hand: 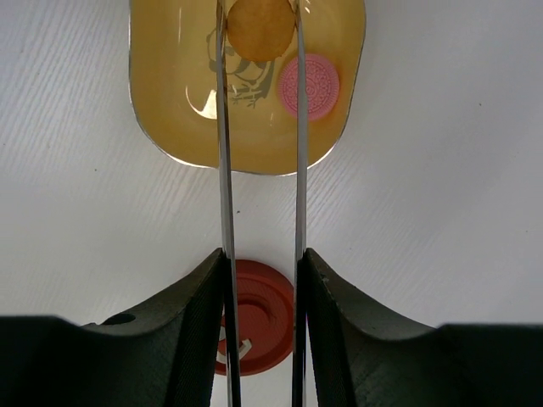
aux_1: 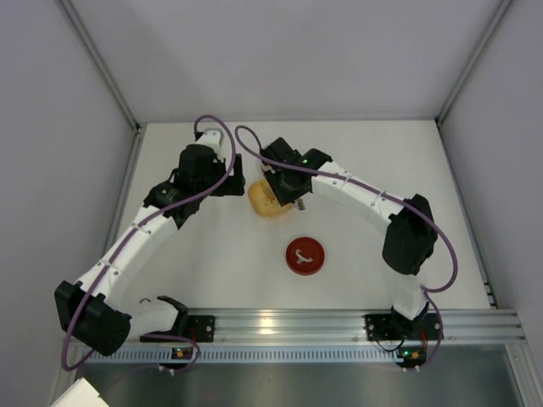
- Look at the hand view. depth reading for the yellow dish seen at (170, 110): 23.6 centimeters.
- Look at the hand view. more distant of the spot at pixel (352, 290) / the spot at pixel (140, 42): The spot at pixel (140, 42).
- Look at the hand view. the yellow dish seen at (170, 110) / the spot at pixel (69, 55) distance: 8.0 centimeters.
